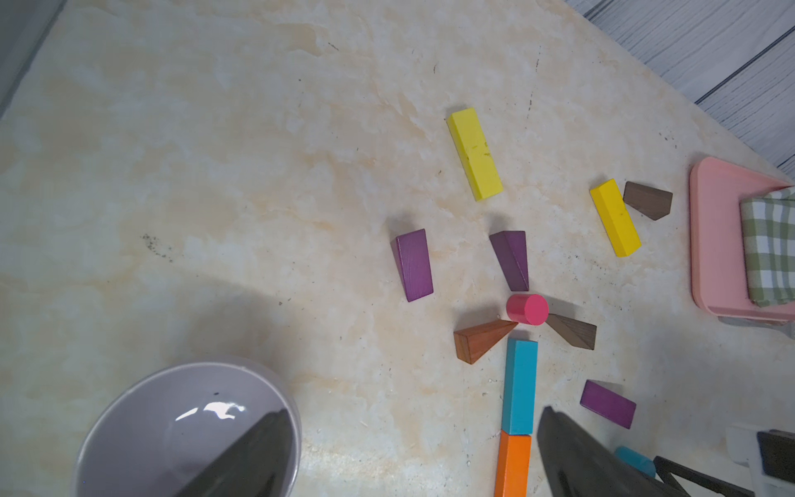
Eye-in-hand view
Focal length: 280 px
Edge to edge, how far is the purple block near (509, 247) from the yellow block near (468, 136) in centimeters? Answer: 3.7 cm.
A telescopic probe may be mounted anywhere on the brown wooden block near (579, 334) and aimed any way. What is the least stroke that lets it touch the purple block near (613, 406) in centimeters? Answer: 4.7 cm.
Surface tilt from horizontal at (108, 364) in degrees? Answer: 0 degrees.
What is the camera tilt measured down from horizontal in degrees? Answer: 73 degrees.
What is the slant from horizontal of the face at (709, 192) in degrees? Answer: 6 degrees.
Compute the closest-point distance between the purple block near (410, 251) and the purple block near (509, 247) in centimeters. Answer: 7.7 cm.
